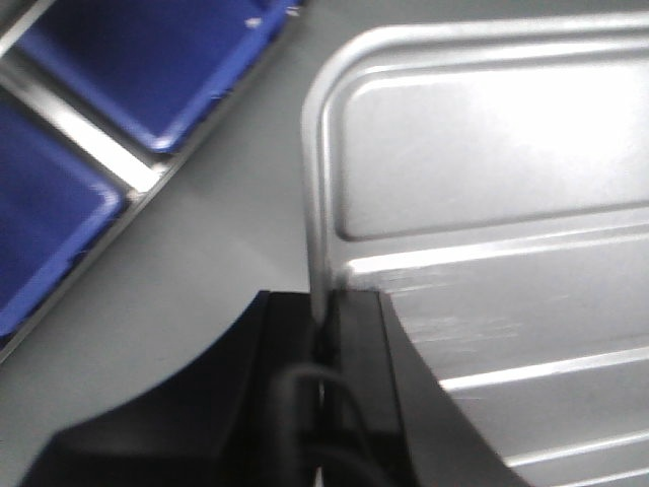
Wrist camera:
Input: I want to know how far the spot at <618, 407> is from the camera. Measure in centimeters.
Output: around 17.5 cm
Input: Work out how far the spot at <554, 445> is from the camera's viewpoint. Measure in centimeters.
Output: around 18.0 cm
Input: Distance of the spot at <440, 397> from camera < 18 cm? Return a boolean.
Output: true
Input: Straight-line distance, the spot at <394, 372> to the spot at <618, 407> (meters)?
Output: around 0.137 m
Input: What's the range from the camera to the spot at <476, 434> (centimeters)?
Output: around 6.7 cm
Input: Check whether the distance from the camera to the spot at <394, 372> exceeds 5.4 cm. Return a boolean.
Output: true
